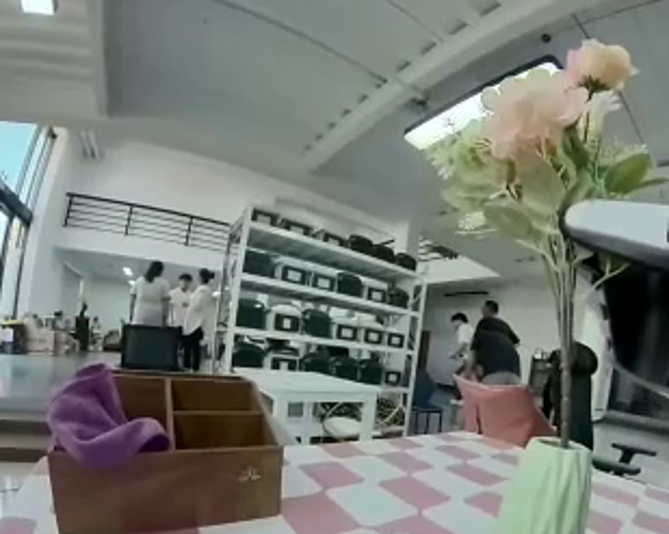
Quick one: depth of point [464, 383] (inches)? 75.1 in.
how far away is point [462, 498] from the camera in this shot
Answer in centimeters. Looks like 29.7 cm.
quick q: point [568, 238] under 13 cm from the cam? no
